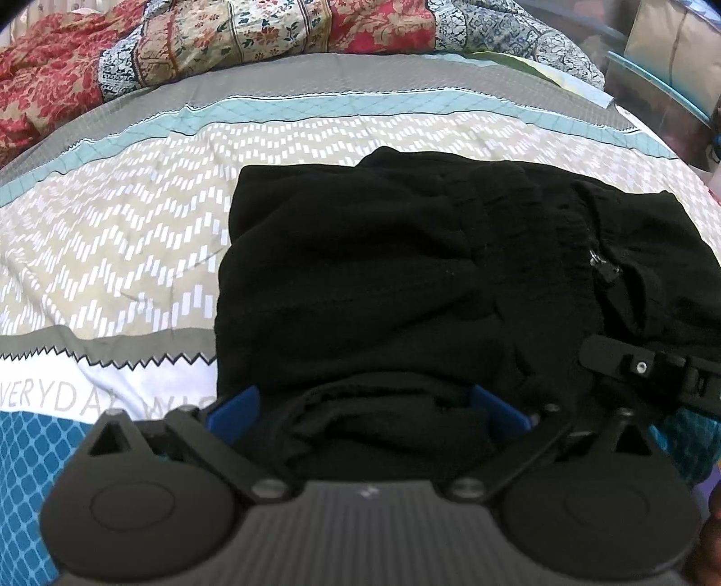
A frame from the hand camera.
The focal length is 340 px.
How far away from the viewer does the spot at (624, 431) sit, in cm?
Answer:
7.0 cm
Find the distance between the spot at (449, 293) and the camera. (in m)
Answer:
0.141 m
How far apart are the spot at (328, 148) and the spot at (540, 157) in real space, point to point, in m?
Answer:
0.211 m
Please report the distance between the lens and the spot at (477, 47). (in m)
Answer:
0.537 m
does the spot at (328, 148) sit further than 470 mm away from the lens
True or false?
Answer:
False
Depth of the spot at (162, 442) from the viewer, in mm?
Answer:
78 mm
